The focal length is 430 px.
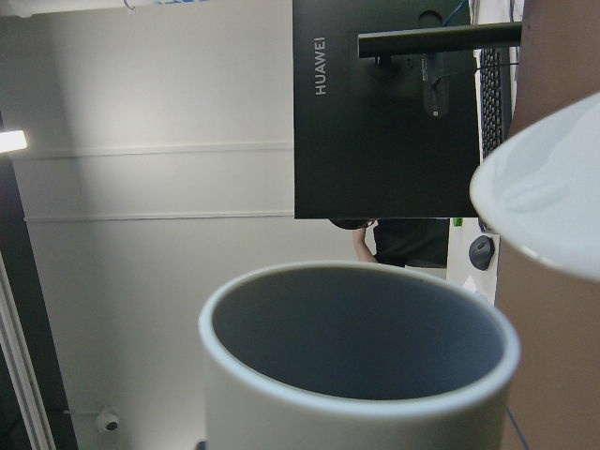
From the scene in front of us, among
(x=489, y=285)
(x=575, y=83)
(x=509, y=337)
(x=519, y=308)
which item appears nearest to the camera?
(x=509, y=337)

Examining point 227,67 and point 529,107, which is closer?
point 529,107

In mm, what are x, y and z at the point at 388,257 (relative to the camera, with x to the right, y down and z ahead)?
(371, 143, 1839)

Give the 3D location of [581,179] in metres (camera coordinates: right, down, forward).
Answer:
(0.065, -0.010, 0.100)

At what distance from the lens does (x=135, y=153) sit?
2760 millimetres

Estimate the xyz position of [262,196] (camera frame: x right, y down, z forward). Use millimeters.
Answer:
(-249, -173, 2759)

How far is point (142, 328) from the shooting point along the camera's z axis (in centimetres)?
302.9

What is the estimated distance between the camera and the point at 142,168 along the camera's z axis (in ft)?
9.115

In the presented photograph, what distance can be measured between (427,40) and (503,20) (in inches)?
15.51

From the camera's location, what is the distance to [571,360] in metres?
0.518

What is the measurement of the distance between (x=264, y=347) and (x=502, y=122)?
0.946 metres

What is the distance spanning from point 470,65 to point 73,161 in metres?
2.715

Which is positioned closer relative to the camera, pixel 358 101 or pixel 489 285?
pixel 358 101

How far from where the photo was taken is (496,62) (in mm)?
938

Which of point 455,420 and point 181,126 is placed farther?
point 181,126

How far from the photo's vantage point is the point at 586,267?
7.7 centimetres

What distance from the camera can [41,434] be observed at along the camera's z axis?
0.907 meters

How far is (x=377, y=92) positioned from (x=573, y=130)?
0.665 meters

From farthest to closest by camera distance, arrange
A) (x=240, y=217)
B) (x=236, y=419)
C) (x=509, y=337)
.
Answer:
(x=240, y=217)
(x=509, y=337)
(x=236, y=419)

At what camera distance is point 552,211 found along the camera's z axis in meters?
0.095

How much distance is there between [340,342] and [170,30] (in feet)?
9.329

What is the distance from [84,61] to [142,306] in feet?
5.320

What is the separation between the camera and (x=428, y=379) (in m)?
0.138
